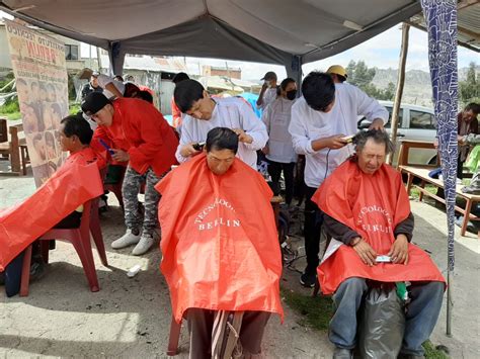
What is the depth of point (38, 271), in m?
2.771
